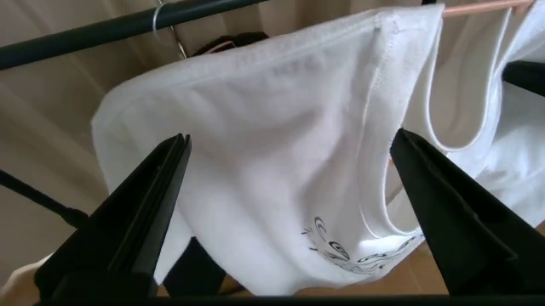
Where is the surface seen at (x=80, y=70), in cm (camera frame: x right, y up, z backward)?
(-38.9, 16.8, -55.5)

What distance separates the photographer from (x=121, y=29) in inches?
12.81

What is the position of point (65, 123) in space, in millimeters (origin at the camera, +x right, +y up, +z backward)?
(-490, 71, -646)

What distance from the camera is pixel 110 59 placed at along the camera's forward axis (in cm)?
55.7

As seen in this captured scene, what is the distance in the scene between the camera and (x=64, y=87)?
22.56 inches

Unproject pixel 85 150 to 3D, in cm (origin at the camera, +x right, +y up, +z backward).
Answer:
(-50.2, 0.9, -73.6)

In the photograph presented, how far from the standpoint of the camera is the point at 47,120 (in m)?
0.624

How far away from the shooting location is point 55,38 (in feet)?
1.050

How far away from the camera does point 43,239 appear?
1043 millimetres

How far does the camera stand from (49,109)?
0.603m

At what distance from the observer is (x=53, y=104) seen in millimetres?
595

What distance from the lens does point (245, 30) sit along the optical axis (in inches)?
25.25
